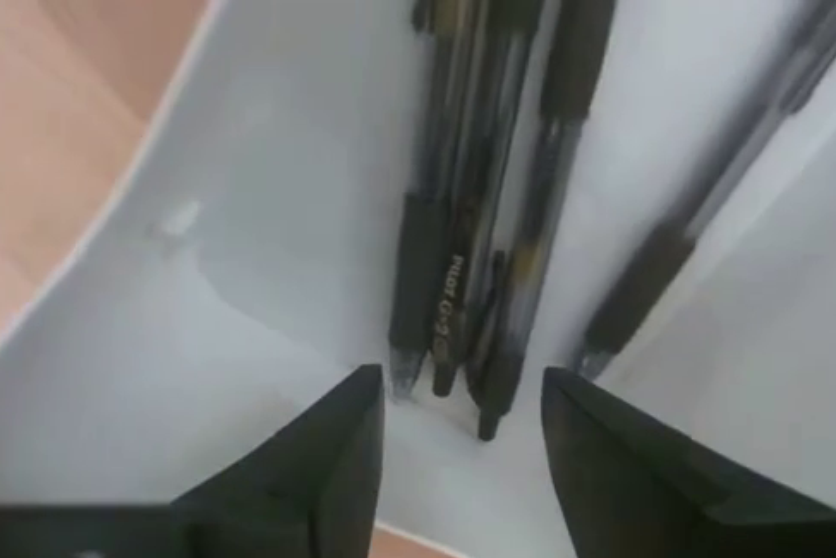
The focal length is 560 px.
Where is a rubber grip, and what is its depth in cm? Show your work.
Pixel: (575, 60)
Endpoints: (549, 53), (601, 64)
Apparent size = sqrt((601 - 549)**2 + (64 - 53)**2) = 53 px
Real size ~ 1.2 cm
Distance from the camera = focal length * real size / apparent size = 560 * 1.2 / 53 = 12.7 cm
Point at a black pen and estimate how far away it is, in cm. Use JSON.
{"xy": [491, 97], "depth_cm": 12.4}
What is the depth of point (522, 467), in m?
0.175
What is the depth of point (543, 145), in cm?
12.9
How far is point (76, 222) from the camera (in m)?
0.130
